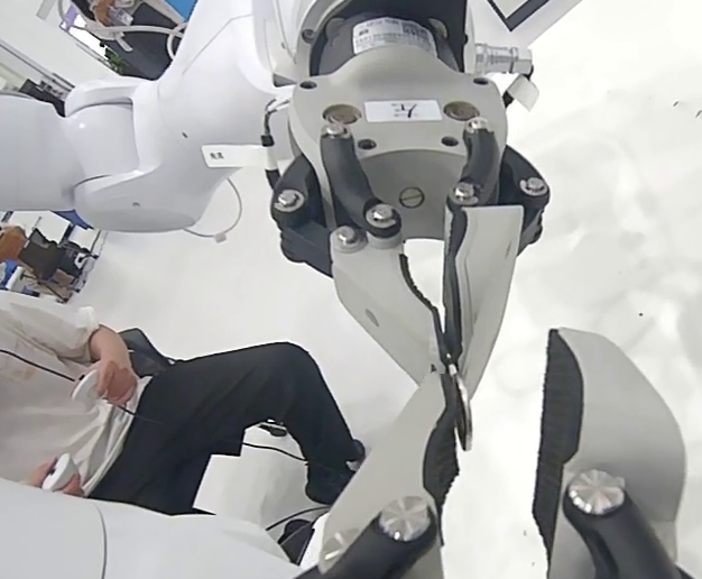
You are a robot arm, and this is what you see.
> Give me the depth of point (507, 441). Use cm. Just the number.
31.1
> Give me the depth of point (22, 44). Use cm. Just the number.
438.9
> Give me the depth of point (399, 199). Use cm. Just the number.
19.0
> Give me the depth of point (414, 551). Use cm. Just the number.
7.5
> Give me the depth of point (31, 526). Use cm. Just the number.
36.3
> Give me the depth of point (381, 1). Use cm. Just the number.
21.8
